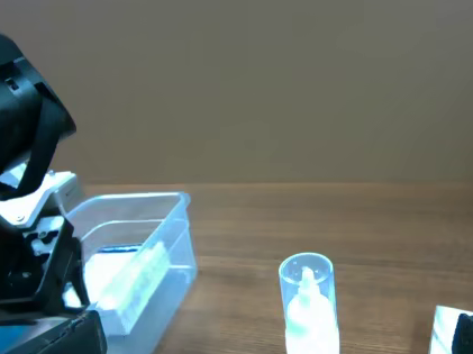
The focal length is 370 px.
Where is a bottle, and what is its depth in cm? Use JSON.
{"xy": [309, 323], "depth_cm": 19.2}
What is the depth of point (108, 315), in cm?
26.9
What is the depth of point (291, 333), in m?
0.201
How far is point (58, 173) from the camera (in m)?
0.317
